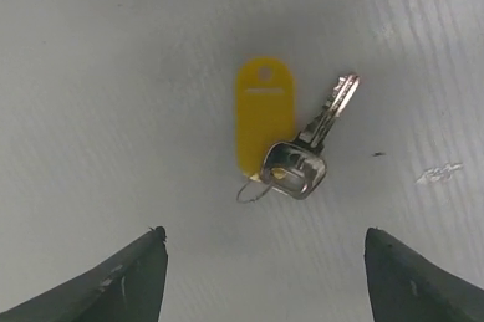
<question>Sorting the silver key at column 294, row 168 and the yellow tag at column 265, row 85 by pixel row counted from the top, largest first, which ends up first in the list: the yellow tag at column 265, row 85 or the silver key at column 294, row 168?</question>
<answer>The silver key</answer>
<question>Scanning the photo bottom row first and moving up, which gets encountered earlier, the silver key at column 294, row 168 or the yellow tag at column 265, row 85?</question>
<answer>The silver key</answer>
